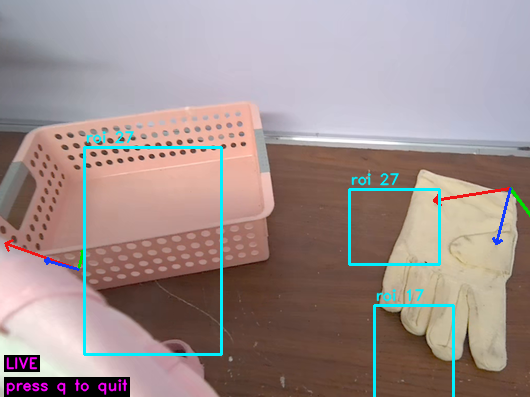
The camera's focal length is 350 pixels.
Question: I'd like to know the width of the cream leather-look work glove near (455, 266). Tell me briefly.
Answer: Maybe 13.6 centimeters.

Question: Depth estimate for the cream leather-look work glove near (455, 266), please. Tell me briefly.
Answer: 42.3 centimeters.

